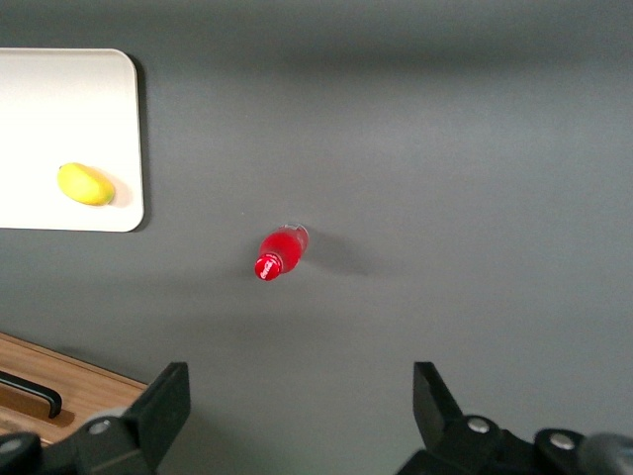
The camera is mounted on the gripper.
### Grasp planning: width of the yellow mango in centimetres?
5.6 cm

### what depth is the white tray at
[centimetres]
57.1 cm

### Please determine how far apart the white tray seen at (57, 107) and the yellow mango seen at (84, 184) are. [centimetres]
13.6 cm

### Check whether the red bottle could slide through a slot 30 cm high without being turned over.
yes

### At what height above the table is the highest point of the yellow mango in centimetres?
4.2 cm

